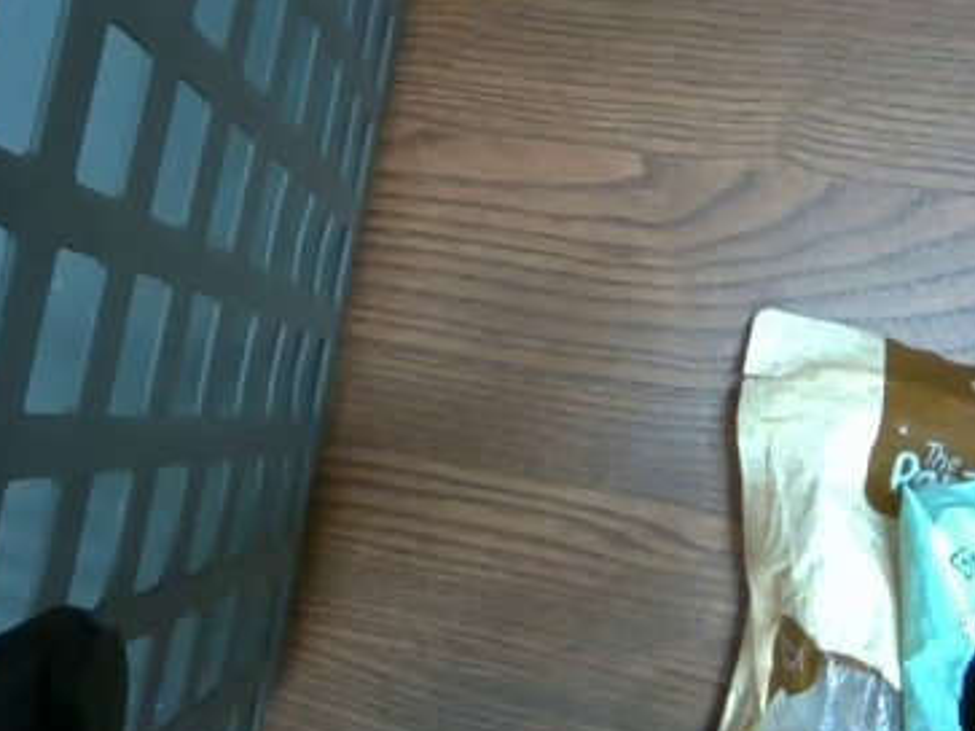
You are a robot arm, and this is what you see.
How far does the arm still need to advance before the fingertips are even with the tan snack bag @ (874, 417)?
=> 16.5 cm
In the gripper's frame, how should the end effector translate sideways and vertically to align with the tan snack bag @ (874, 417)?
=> 10.9 cm right, then 6.6 cm down
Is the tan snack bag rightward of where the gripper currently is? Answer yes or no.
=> yes
